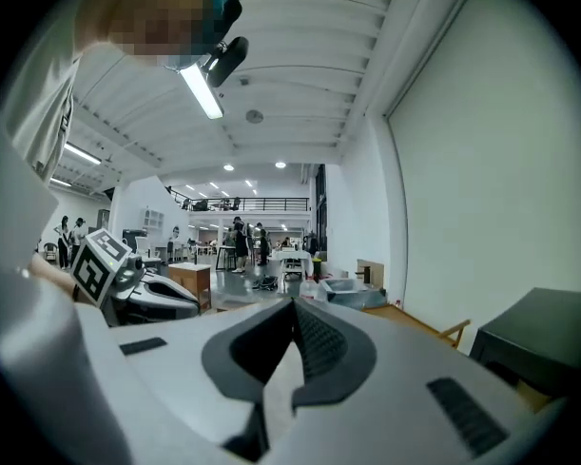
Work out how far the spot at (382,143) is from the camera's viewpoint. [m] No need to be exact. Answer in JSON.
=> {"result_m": 1.2}
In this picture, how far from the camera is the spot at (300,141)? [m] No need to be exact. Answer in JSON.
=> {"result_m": 2.3}
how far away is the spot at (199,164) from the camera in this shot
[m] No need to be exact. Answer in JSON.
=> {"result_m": 2.5}
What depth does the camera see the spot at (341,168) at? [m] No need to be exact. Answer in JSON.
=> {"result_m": 2.5}
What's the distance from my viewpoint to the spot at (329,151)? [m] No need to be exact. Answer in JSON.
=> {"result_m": 2.4}
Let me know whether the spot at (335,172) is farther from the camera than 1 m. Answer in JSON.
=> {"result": true}
